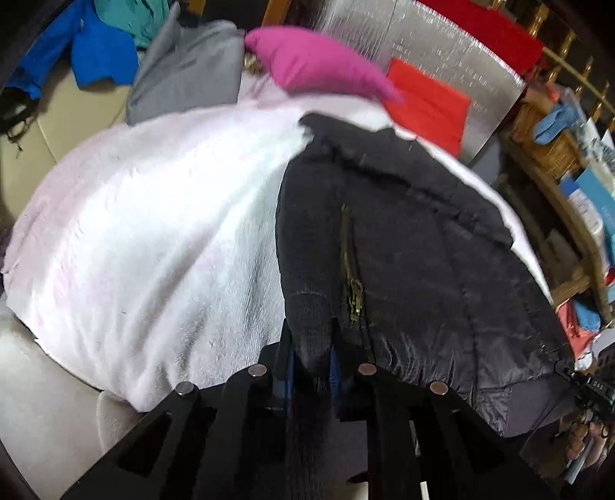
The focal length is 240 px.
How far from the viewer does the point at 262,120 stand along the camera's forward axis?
0.397 m

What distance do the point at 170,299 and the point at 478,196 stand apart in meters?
0.582

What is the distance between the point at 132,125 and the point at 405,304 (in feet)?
1.767

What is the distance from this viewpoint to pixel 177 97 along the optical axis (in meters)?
0.342

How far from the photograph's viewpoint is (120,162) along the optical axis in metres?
0.248

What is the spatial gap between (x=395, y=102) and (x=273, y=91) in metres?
0.339

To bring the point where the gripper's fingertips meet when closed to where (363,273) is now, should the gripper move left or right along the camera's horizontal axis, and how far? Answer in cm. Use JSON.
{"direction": "right", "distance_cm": 5.1}

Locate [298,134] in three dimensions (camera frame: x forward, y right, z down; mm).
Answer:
(390, -17, -239)

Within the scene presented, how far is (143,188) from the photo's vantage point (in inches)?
9.12

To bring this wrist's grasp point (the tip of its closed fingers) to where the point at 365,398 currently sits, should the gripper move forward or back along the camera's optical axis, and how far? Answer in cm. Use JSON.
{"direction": "back", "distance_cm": 6.3}

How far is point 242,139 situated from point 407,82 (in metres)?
0.806

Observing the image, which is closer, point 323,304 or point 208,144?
point 323,304

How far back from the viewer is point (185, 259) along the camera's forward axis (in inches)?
7.94

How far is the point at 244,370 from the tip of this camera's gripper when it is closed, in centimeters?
6.0

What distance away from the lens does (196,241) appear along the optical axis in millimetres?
213

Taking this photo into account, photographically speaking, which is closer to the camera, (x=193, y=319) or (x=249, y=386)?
(x=249, y=386)

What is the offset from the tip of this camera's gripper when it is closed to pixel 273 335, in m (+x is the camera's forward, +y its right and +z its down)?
(0.058, -0.028, 0.024)

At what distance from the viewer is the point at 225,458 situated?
0.131 ft

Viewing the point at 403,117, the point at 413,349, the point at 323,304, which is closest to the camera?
the point at 323,304

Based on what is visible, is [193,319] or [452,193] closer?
[193,319]

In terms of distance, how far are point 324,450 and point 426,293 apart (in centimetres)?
17.3

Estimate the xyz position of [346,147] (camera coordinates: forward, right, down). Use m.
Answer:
(0.313, 0.057, -0.171)

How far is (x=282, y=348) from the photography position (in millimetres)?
90

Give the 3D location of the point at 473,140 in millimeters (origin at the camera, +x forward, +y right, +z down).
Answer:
(833, 816, -607)

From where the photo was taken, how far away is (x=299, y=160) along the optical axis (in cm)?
27.5

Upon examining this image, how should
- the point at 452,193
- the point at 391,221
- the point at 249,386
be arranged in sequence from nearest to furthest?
the point at 249,386 < the point at 391,221 < the point at 452,193

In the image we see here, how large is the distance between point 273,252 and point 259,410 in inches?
6.92
